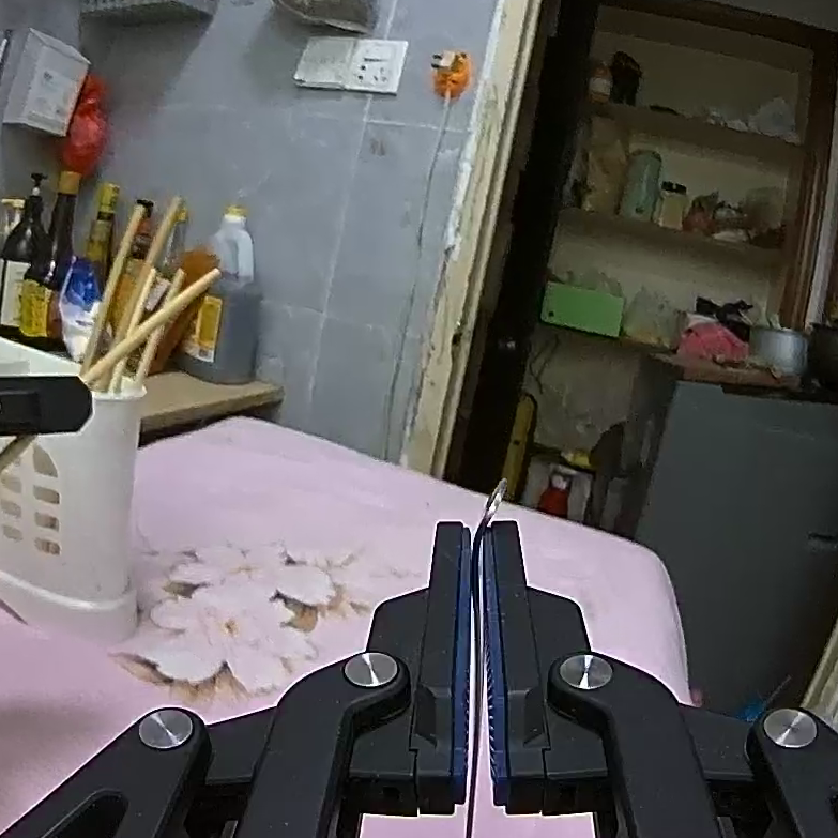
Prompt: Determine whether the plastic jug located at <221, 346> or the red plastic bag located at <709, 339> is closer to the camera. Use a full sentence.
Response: For the plastic jug located at <221, 346> versus the red plastic bag located at <709, 339>, closer to the camera is the plastic jug.

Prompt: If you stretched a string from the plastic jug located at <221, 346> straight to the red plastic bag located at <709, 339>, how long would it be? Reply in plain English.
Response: Straight-line distance, the plastic jug located at <221, 346> to the red plastic bag located at <709, 339>: 1408 mm.

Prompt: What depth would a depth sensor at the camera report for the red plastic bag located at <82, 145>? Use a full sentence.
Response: Along the camera's viewing axis, the red plastic bag located at <82, 145> is 949 mm out.

